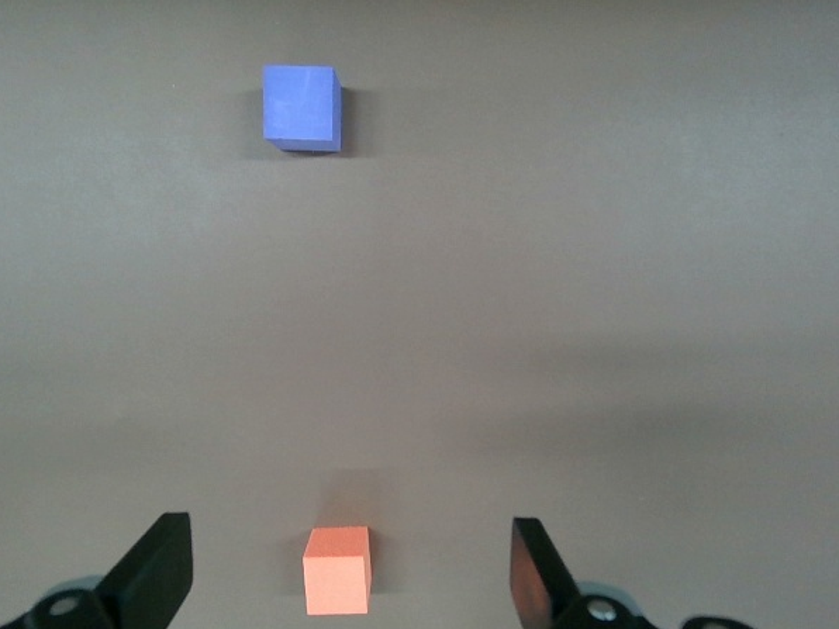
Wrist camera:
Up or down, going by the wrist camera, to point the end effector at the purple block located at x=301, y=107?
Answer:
That's a move up.
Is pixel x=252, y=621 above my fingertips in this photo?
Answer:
No.
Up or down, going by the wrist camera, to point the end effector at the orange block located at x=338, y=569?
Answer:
That's a move down.
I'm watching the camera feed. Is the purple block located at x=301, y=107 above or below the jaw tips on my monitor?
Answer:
In the frame, the purple block located at x=301, y=107 is above the jaw tips.
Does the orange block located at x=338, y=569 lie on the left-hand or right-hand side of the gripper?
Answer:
Confirmed: left.
